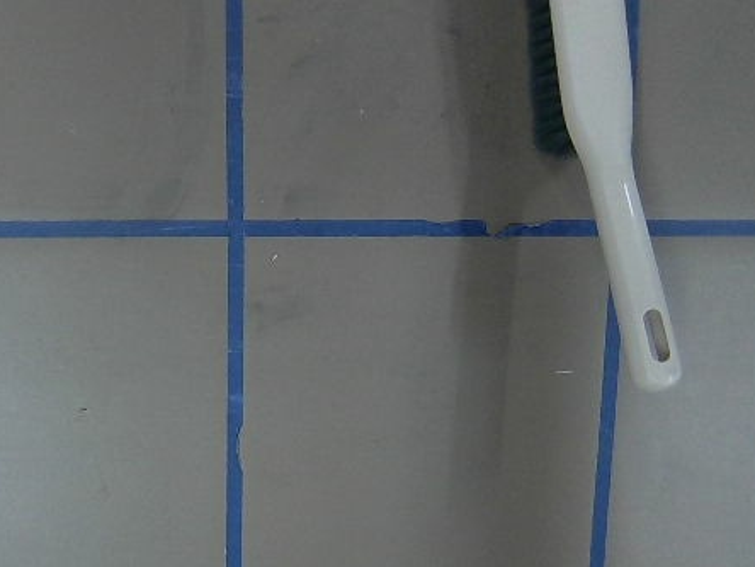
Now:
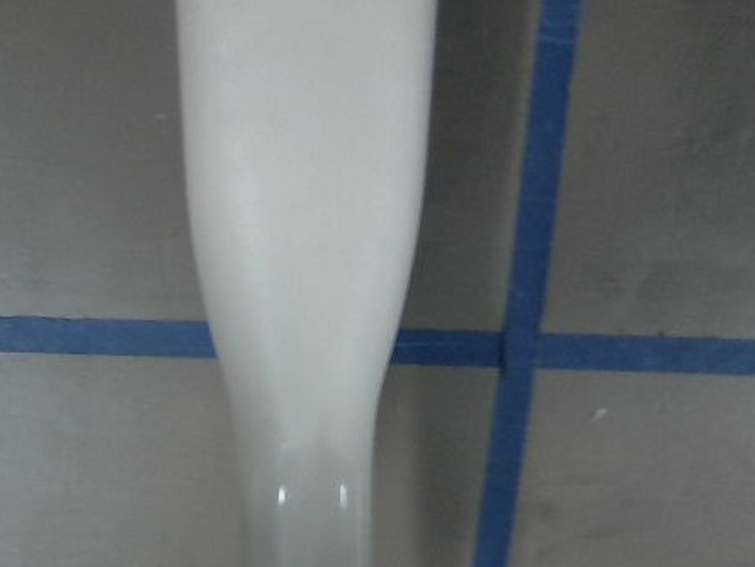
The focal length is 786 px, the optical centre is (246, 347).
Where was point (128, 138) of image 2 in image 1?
[59, 142]
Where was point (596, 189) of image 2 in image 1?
[258, 156]
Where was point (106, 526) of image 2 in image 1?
[54, 323]
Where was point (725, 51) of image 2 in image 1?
[302, 98]
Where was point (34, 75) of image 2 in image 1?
[20, 117]
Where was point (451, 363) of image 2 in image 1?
[207, 236]
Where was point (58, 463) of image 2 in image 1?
[31, 291]
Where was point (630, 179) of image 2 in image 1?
[272, 151]
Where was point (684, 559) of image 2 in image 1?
[328, 329]
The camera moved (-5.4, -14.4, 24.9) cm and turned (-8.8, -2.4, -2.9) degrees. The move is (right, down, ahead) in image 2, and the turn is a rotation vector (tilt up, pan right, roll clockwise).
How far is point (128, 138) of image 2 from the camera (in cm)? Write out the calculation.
Match in image 1: (59, 142)
Lens distortion: small
Corrected for the turn = (59, 142) rotated by (8.8, 2.4, 2.9) degrees = (98, 0)
Parallax in y = 0 − 138 = -138 px
Pixels from centre = 0 − 347 = -347 px
Depth = (focal length × move down − pixels from centre × move ahead) ÷ parallax = (786 × (-14.4) − (-347) × 24.9) ÷ (-138) = (-11318.4 − (-8640.3)) ÷ (-138) = -2678.1 ÷ (-138) = 19.4 cm
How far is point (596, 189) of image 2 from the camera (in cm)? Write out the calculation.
Match in image 1: (258, 156)
Lens distortion: small
Corrected for the turn = (258, 156) rotated by (8.8, 2.4, 2.9) degrees = (306, 23)
Parallax in x = 306 − 596 = -290 px
Pixels from centre = 306 − 246 = 60 px
Depth = (focal length × move right − pixels from centre × move ahead) ÷ parallax = (786 × (-5.4) − 60 × 24.9) ÷ (-290) = (-4244.4 − 1494) ÷ (-290) = -5738.4 ÷ (-290) = 19.8 cm
